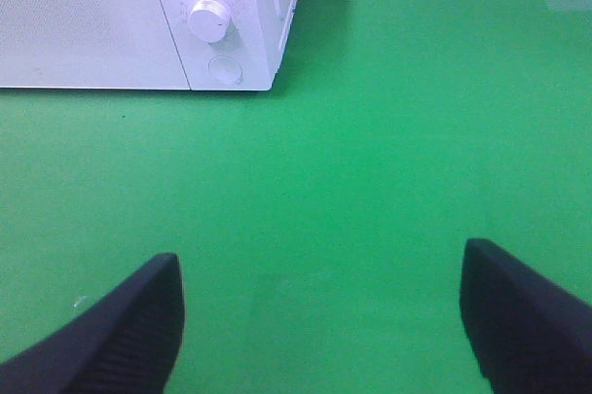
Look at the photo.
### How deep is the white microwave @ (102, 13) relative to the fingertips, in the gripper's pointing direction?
39.7 centimeters

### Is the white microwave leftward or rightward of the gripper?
left

